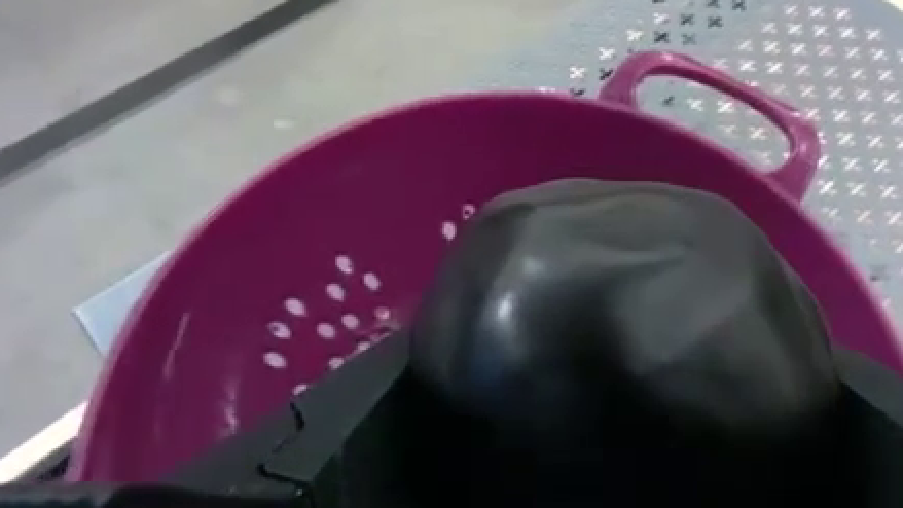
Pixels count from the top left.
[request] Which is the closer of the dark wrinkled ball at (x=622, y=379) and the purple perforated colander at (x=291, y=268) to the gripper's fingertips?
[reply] the dark wrinkled ball
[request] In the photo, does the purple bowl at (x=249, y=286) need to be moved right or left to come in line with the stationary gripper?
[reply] right
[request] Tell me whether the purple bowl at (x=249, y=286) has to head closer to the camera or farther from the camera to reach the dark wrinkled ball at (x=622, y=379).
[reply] closer
